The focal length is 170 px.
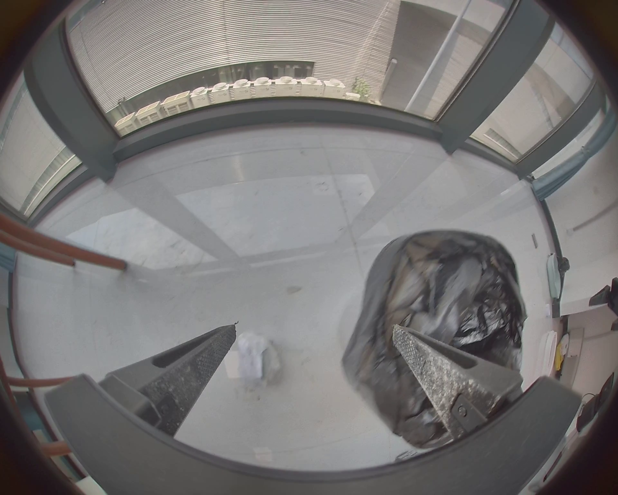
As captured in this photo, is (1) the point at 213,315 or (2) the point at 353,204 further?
(2) the point at 353,204

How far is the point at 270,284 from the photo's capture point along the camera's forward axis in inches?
13.51

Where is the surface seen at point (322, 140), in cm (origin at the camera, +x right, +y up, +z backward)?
(4.5, 34.5, -47.8)

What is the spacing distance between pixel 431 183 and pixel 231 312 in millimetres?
733

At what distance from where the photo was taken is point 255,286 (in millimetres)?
338

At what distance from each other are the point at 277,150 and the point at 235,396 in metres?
0.629

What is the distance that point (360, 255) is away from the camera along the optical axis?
1.270 feet

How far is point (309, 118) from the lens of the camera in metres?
0.480

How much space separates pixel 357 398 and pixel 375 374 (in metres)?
0.311

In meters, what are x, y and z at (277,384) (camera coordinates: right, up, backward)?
(-0.064, -0.282, -0.286)

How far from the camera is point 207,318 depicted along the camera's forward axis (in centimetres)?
30.5

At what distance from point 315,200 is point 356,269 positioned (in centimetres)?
19.7

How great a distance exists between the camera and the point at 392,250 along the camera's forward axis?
13.0 centimetres

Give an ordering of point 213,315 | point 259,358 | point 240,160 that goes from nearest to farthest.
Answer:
point 259,358 → point 213,315 → point 240,160

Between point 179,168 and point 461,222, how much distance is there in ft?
3.146

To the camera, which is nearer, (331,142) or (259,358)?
(259,358)

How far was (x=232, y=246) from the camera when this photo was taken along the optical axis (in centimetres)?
35.4

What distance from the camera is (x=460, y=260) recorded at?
11.8 cm

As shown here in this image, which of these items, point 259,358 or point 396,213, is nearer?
point 259,358

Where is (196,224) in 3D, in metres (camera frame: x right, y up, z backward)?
(-0.270, 0.057, -0.356)

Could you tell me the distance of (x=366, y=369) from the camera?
11.4 cm

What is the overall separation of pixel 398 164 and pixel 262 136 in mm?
459

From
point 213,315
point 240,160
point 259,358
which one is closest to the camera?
point 259,358
